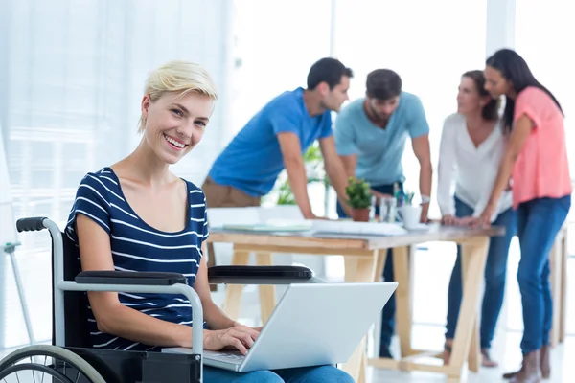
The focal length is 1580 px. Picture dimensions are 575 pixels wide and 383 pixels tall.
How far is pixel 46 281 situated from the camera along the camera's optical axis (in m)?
7.03

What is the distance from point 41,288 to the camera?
6.99m

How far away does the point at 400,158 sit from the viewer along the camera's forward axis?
7729mm

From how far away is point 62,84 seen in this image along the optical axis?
6953 millimetres

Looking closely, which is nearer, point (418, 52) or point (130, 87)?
point (130, 87)

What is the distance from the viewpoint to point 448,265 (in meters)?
11.5

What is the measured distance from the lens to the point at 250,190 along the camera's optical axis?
7155mm

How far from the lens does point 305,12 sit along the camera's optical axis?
11.0 metres

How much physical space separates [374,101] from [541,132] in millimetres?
757

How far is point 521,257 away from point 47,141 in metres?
2.16

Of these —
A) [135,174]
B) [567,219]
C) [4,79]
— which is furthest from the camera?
[567,219]

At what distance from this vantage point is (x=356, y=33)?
10.7 meters

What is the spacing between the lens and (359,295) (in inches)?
116

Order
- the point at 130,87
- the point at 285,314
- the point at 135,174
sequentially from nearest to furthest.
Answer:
the point at 285,314 < the point at 135,174 < the point at 130,87

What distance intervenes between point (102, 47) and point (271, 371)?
4.43 metres

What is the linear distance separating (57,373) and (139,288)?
0.21 meters

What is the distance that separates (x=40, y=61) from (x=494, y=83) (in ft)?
6.76

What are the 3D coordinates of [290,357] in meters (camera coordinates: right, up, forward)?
(0.01, -0.32, 3.01)

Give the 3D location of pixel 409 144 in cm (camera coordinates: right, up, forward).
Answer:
(82, 32, 1056)

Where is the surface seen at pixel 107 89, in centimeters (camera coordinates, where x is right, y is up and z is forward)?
(-85, 48, 747)

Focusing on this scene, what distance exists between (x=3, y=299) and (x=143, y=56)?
1764 millimetres

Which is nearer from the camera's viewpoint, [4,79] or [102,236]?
[102,236]

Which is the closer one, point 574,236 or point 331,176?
point 331,176
